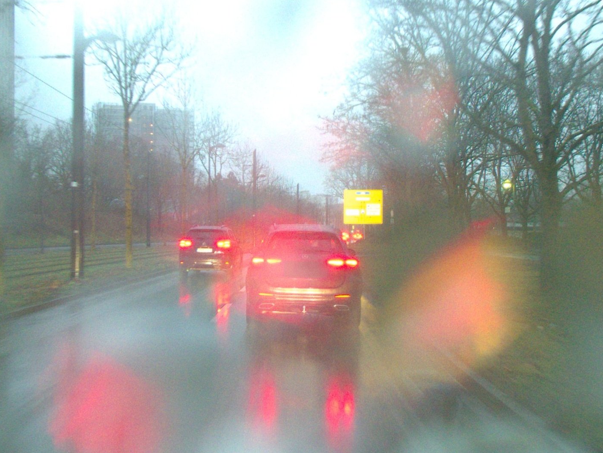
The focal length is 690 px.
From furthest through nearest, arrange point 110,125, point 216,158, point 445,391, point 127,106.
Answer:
point 110,125 > point 216,158 > point 127,106 > point 445,391

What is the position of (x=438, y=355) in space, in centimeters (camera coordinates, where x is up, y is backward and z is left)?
(-156, -875, -173)

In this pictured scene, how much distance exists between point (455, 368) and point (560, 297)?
7.53m

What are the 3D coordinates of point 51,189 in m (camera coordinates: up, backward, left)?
(3.41, -66.76, 24.20)

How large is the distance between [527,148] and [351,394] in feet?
26.9

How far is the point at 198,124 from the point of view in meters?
34.0

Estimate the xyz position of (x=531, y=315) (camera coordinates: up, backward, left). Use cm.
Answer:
(-146, -1199, -399)

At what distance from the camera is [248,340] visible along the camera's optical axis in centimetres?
997

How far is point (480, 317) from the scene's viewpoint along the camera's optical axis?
1108 centimetres

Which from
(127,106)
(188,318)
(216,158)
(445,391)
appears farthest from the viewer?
(216,158)

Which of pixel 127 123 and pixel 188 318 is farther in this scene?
pixel 127 123

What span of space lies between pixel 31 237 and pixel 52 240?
119 inches

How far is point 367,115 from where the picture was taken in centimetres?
6263

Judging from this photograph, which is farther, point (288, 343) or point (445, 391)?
point (288, 343)

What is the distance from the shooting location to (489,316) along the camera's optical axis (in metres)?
11.1

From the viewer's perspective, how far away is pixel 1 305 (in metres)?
12.0

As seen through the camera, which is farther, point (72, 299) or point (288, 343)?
point (72, 299)

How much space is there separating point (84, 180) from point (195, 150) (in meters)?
14.4

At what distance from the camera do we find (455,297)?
48.5 feet

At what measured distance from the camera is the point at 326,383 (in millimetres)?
9941

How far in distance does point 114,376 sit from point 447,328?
4828 mm

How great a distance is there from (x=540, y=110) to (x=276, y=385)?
10094mm

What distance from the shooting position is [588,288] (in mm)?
17109
